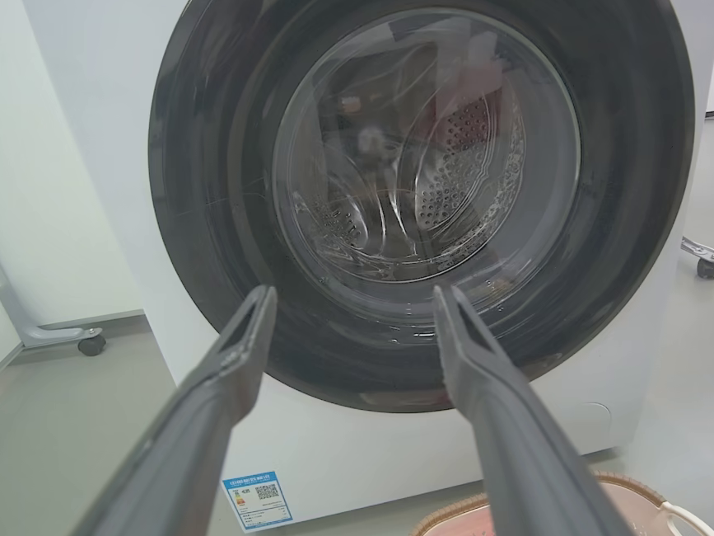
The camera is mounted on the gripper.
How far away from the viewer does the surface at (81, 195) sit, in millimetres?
949 millimetres

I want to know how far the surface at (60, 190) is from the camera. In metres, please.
0.935 metres

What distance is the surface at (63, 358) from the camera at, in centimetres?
106.7 centimetres

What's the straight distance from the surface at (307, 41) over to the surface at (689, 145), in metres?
0.357 metres

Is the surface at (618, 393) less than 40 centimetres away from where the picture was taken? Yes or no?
no

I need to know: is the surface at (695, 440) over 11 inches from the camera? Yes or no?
yes

